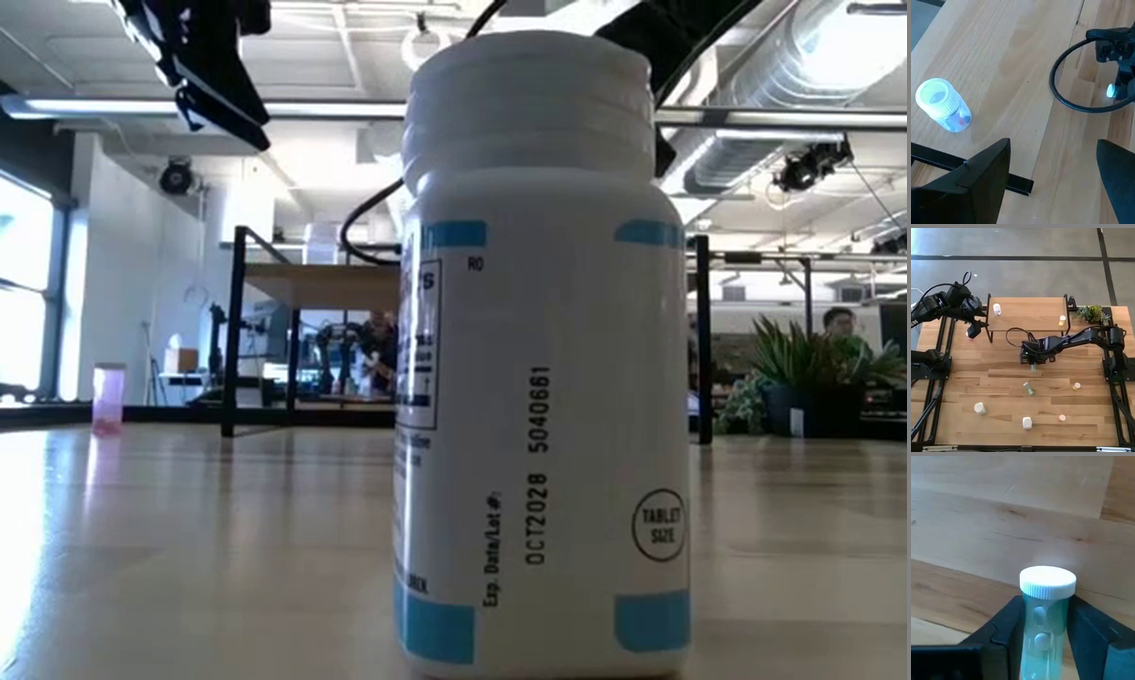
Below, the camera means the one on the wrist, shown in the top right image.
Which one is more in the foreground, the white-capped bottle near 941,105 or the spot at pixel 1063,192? The white-capped bottle near 941,105.
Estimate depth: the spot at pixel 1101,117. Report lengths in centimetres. 38.7 centimetres.
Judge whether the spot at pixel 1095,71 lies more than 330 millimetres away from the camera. Yes.
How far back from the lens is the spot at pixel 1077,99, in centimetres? 40.3 centimetres.
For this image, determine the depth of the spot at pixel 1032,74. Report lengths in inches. 10.1 inches.
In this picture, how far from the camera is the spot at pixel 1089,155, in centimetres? 36.0 centimetres.
